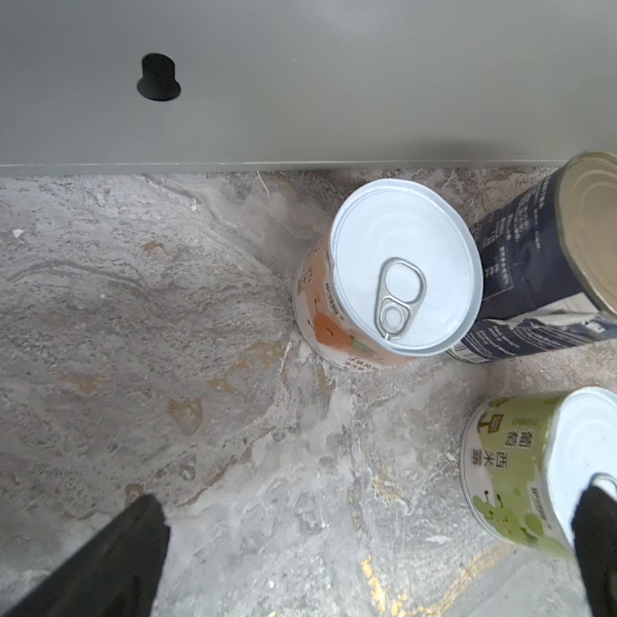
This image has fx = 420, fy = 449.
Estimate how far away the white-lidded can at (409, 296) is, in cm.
17.8
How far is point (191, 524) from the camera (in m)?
0.175
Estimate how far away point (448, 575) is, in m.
0.213
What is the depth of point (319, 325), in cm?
19.0
